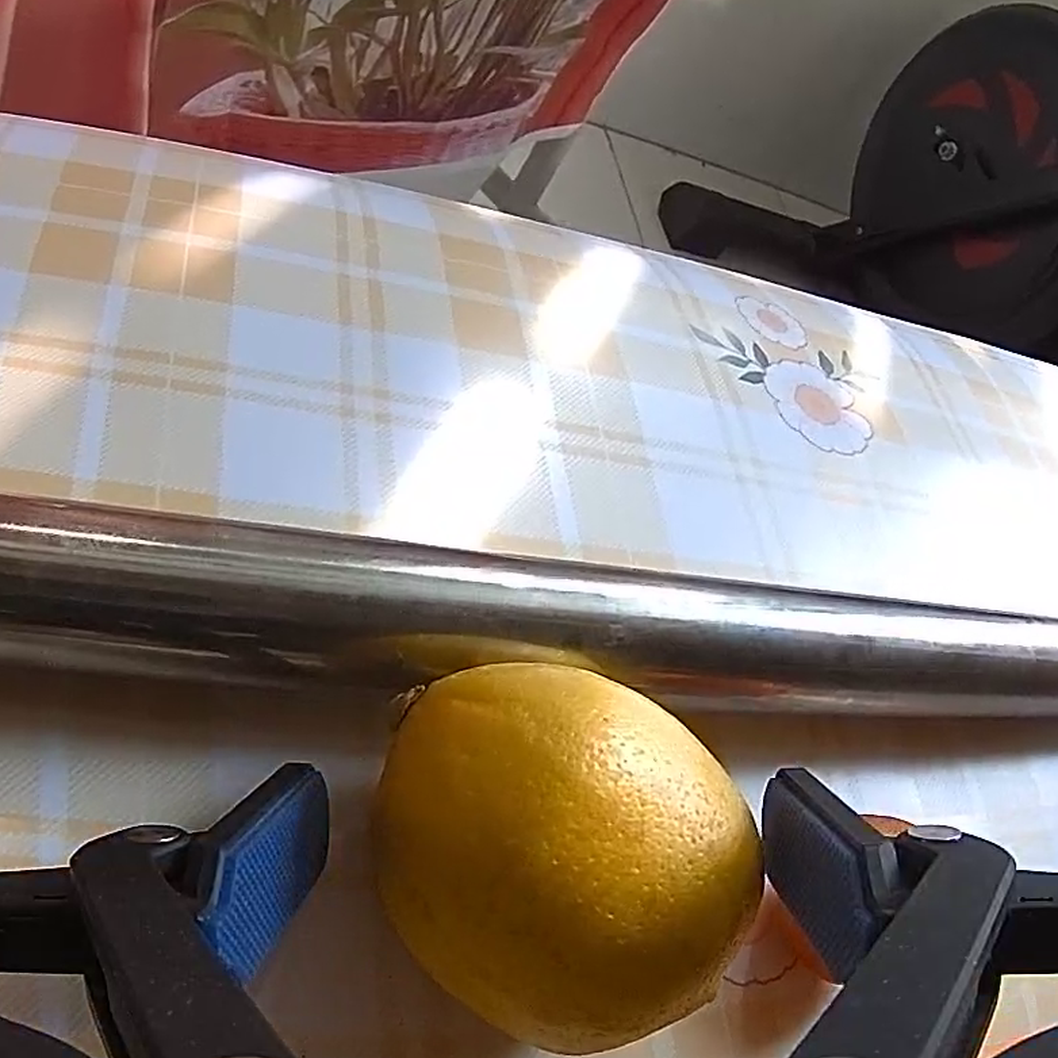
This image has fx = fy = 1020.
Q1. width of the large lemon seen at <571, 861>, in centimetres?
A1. 5.7

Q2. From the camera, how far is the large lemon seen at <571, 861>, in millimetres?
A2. 130

